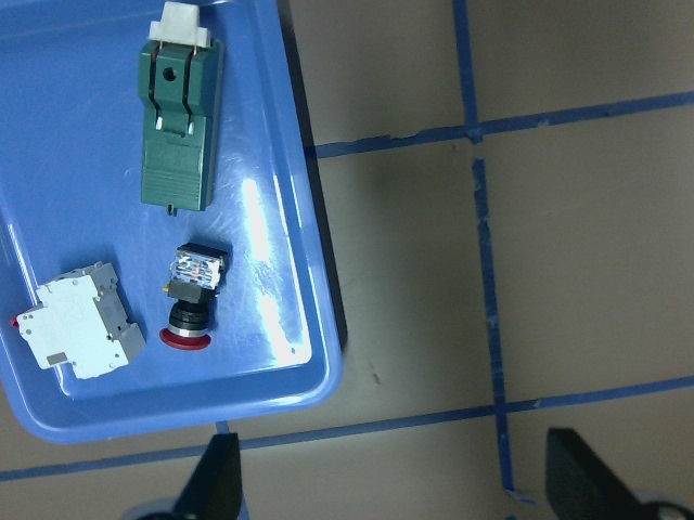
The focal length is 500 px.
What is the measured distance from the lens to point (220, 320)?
411 mm

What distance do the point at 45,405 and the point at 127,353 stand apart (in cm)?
9.5

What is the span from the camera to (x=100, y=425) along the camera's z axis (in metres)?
0.407

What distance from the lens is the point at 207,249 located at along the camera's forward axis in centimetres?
38.4

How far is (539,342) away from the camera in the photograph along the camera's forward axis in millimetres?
423

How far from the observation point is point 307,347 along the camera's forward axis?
418 millimetres

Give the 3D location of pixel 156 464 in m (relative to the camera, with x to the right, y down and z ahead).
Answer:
(-0.171, 0.179, 0.445)

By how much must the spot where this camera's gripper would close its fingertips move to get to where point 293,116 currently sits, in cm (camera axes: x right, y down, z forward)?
(-5.1, -15.8, 18.6)

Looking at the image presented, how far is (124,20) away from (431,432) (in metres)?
0.404

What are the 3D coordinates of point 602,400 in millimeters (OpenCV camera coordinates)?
(220, 121, 437)

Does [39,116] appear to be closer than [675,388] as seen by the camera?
Yes

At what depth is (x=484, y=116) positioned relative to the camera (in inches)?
14.81

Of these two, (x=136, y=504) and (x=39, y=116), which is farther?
(x=136, y=504)

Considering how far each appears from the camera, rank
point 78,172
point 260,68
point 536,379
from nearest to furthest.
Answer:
point 260,68 < point 78,172 < point 536,379

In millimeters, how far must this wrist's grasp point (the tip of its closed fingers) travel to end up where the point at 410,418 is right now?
292

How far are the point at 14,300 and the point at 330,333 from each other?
0.248 meters

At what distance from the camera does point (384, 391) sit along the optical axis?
1.414ft

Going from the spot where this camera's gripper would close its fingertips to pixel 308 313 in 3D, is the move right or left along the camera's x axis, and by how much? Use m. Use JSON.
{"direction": "left", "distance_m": 0.046}

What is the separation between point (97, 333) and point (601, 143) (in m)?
0.406

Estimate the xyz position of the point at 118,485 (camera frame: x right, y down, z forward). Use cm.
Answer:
(-20.7, 20.1, 45.0)

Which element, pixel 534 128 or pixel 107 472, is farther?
pixel 107 472

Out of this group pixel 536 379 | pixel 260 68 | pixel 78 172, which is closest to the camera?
pixel 260 68

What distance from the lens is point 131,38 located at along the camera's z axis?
355 mm

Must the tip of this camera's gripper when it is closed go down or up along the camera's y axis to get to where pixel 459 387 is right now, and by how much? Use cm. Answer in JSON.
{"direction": "down", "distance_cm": 5.0}

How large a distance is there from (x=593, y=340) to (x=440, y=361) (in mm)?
130

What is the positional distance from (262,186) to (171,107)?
85 millimetres

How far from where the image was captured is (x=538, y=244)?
40.1 cm
